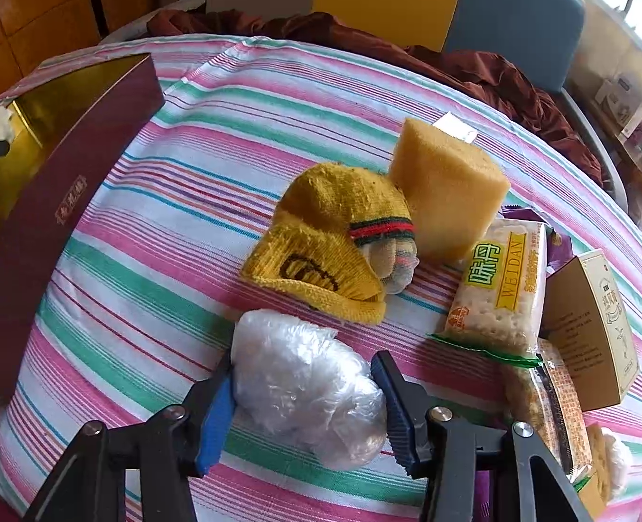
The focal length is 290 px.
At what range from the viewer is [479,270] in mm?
143

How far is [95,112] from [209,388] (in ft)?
0.612

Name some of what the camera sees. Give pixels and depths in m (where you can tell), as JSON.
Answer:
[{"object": "small carton", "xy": [593, 327]}, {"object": "cracker pack", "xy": [498, 289], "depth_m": 0.129}, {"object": "yellow knitted hat", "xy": [322, 237], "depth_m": 0.114}, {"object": "maroon cloth", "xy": [498, 75], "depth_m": 0.358}, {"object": "yellow sponge block", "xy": [446, 185], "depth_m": 0.121}]

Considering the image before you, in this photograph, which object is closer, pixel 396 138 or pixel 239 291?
pixel 239 291

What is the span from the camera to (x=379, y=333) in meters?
0.139

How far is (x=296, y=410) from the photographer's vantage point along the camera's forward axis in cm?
9.4

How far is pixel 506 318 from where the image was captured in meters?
0.116

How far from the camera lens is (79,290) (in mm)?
123

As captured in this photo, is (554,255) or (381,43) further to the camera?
(381,43)

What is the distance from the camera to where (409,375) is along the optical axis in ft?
0.427

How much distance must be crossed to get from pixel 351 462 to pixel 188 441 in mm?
62

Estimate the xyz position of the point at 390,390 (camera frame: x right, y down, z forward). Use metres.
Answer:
(0.024, 0.043, 0.090)

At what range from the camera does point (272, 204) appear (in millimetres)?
165

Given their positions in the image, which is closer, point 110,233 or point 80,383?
point 80,383

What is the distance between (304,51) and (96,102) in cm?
24.0

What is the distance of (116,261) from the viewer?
0.135 metres

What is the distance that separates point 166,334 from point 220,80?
9.96 inches

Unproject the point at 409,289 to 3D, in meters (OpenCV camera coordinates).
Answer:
(0.048, 0.015, 0.152)
